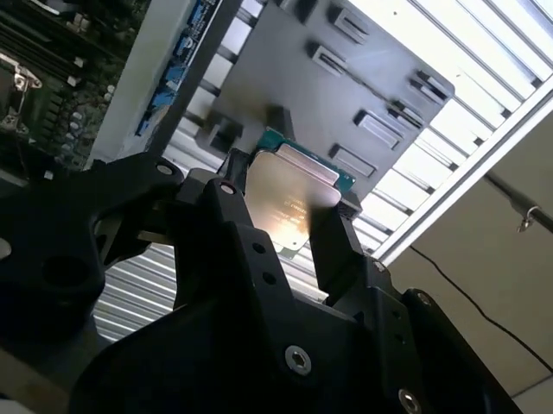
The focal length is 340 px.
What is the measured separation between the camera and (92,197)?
3.18 inches

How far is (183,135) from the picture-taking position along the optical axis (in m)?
0.393

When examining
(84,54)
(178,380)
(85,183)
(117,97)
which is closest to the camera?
(178,380)

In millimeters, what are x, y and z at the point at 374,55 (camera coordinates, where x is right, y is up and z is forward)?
(101, 155, 348)

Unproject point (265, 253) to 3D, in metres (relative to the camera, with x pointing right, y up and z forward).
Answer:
(-0.003, -0.012, 0.086)

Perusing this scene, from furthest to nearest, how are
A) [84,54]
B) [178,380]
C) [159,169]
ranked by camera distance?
[84,54], [159,169], [178,380]

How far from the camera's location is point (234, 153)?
144 millimetres

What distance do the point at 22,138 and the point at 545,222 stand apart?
2.396 feet

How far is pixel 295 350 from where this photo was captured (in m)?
0.063

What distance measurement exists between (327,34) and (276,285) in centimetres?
32.4

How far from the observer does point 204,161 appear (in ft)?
1.351

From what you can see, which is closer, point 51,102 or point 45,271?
point 45,271

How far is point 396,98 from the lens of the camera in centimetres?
37.1

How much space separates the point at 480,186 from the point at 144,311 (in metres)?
1.362

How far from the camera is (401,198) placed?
449mm

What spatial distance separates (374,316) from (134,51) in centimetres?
18.4

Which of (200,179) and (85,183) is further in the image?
(200,179)

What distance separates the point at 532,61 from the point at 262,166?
38.8 centimetres

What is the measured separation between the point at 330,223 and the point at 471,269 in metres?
1.755

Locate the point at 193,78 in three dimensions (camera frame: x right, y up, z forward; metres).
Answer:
(-0.084, 0.130, 0.346)

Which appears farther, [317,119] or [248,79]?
[317,119]

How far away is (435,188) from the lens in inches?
17.39

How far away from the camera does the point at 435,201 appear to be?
45.2cm
